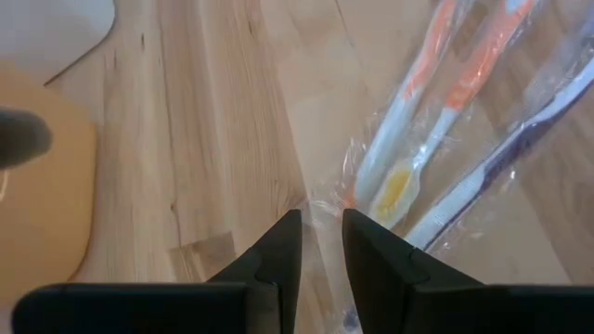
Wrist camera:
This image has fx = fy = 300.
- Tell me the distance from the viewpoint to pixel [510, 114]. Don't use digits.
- one hundred twenty-seven millimetres
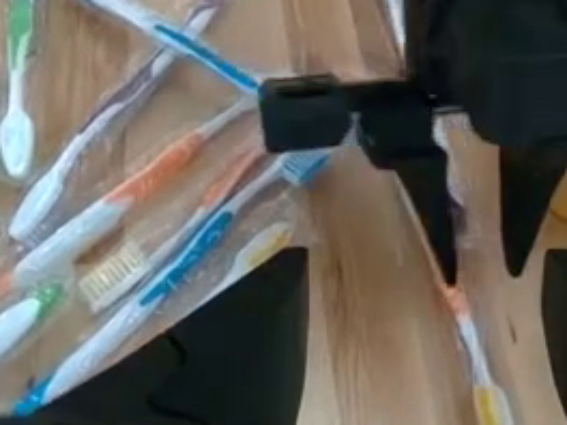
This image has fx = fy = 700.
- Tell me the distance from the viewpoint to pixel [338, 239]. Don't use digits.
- three hundred forty millimetres
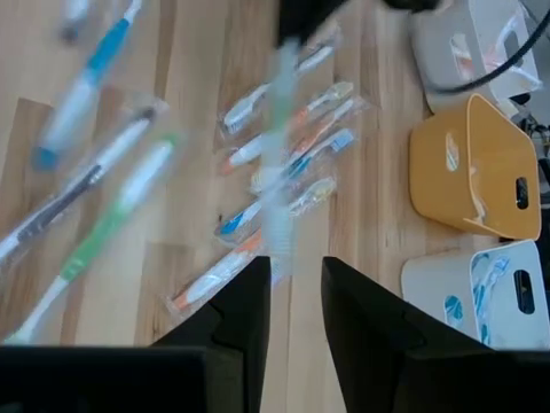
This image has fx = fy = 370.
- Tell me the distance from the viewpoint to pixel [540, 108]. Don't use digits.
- three thousand three hundred fifty-seven millimetres
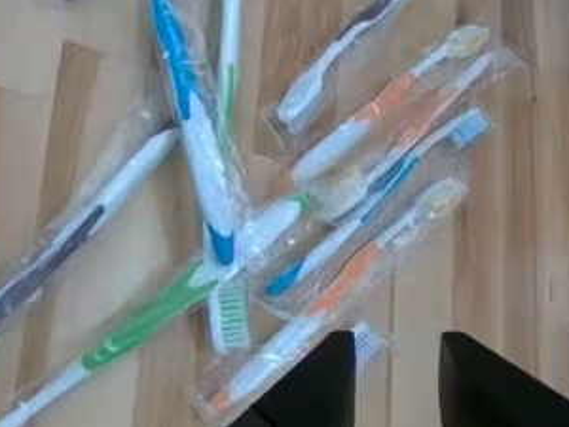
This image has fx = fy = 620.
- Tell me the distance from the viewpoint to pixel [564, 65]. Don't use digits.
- four hundred forty-one millimetres
